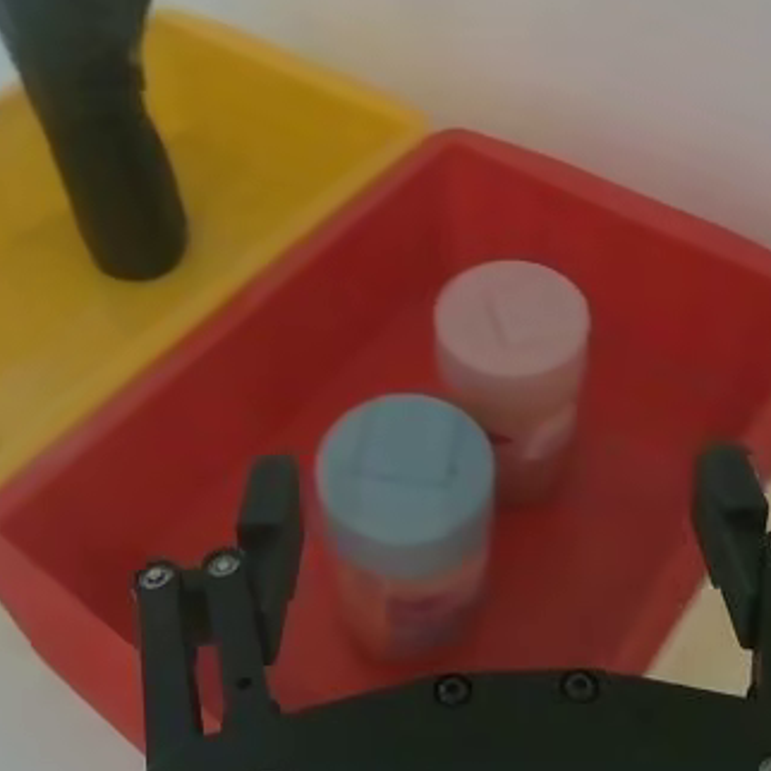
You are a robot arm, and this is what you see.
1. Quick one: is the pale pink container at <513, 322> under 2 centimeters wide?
no
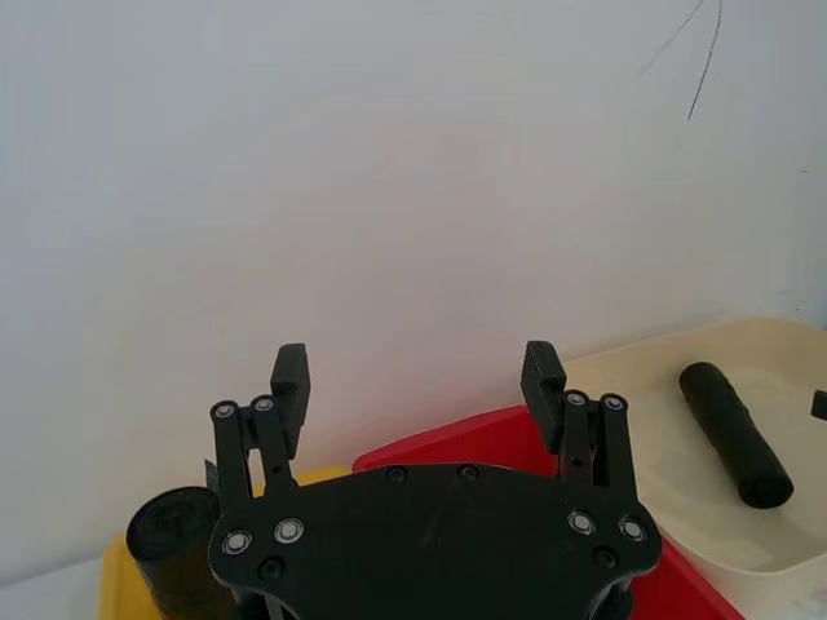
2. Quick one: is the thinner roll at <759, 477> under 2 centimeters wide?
no
